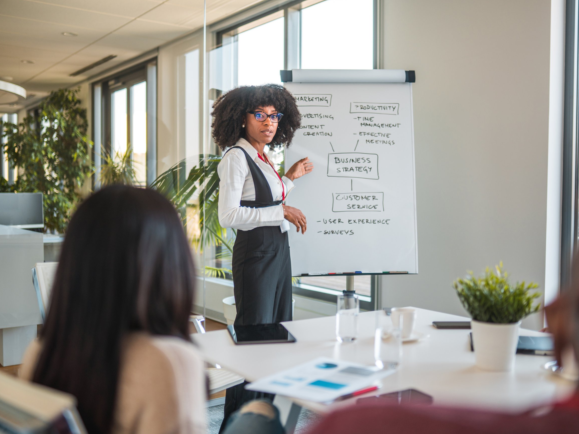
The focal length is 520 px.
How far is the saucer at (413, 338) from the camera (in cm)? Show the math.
Edge pixels: (403, 343), (425, 333)
True size ≈ 7.5 cm
Size in pixels = √((425 - 403)² + (343 - 333)²) = 24 px
Depth = focal length · true size / size in pixels = 520 · 7.5 / 24 = 162.5 cm
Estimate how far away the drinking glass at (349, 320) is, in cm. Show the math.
Edge pixels: (349, 294), (345, 342)
True size ≈ 14.3 cm
Size in pixels = √((349 - 345)² + (342 - 294)²) = 48 px
Depth = focal length · true size / size in pixels = 520 · 14.3 / 48 = 154.9 cm
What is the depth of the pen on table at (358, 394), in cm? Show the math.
Edge pixels: (334, 400), (378, 386)
True size ≈ 9.8 cm
Size in pixels = √((378 - 334)² + (400 - 386)²) = 46 px
Depth = focal length · true size / size in pixels = 520 · 9.8 / 46 = 110.8 cm
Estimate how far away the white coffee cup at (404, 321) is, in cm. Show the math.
Edge pixels: (403, 307), (403, 339)
True size ≈ 9.8 cm
Size in pixels = 339 - 307 = 32 px
Depth = focal length · true size / size in pixels = 520 · 9.8 / 32 = 159.2 cm
